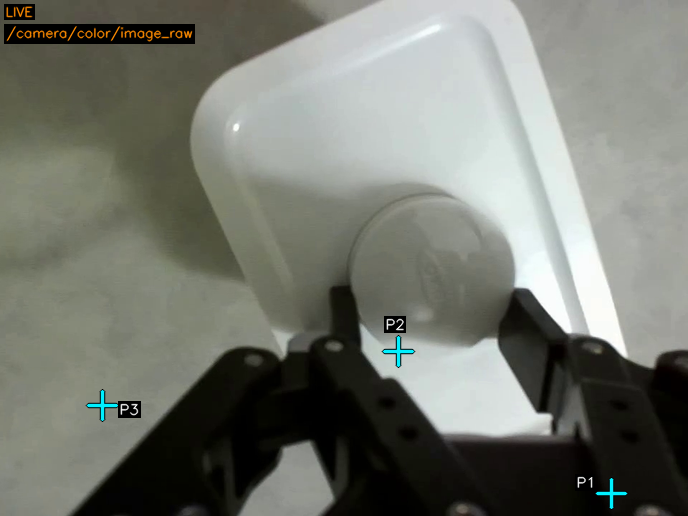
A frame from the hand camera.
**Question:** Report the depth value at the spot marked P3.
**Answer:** Approx. 34.9 centimeters.

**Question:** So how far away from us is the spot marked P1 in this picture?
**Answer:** Approx. 7.3 centimeters.

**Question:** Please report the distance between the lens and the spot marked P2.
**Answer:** Approx. 16.7 centimeters.

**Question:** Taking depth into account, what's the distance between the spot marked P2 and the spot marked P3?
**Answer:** Approx. 26.4 centimeters.

